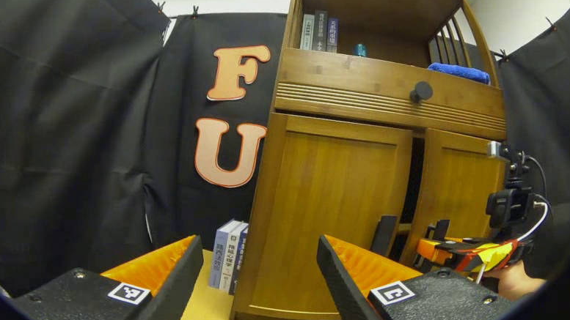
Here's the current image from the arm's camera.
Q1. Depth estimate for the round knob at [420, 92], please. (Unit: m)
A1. approx. 0.368 m

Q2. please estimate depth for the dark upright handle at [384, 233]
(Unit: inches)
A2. approx. 15.5 in

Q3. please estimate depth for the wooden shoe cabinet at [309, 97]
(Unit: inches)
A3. approx. 16.6 in

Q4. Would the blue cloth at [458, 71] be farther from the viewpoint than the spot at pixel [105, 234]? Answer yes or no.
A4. no

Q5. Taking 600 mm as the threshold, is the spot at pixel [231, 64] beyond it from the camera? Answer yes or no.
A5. yes

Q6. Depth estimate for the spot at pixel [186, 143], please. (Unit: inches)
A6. approx. 39.1 in

